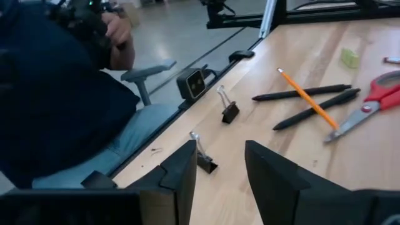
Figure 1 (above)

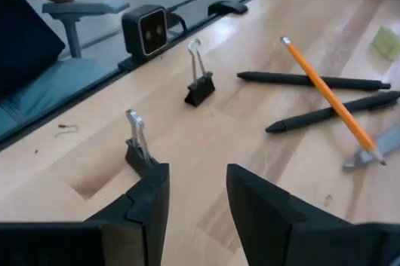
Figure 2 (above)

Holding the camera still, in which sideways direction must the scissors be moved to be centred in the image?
left
